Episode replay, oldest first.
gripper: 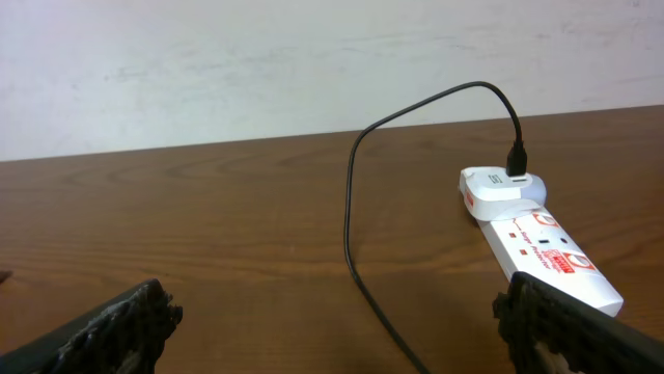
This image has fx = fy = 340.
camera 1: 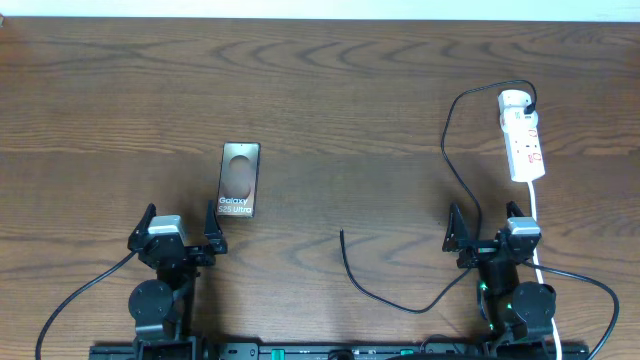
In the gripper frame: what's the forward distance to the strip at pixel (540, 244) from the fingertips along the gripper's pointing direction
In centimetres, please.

17.9cm

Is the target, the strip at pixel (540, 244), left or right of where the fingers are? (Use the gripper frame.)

right

